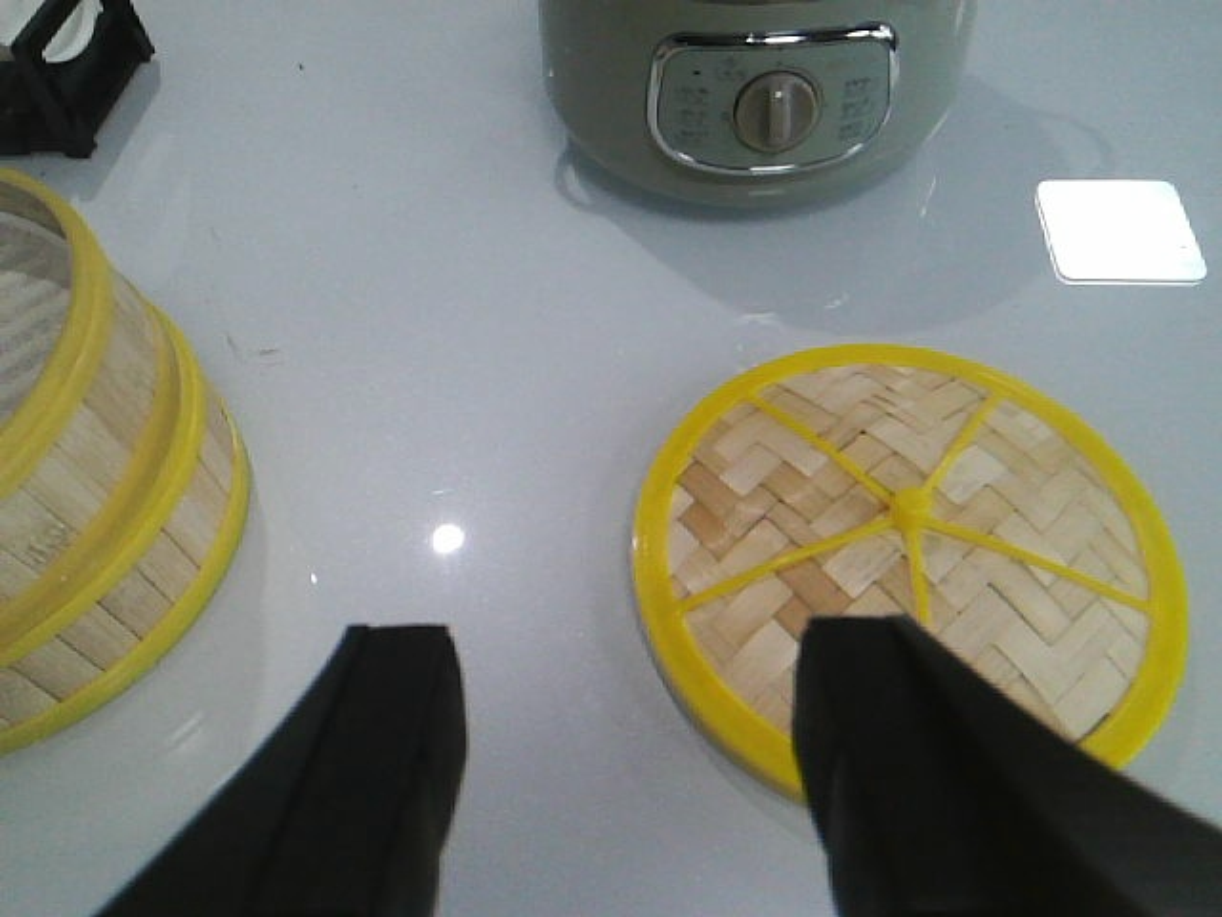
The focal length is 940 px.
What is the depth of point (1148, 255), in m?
0.510
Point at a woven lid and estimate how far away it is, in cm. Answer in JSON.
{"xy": [846, 478], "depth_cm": 39.5}
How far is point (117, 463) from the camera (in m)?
0.353
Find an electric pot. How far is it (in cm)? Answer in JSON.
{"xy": [745, 104], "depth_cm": 45.7}
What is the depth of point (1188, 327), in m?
0.479
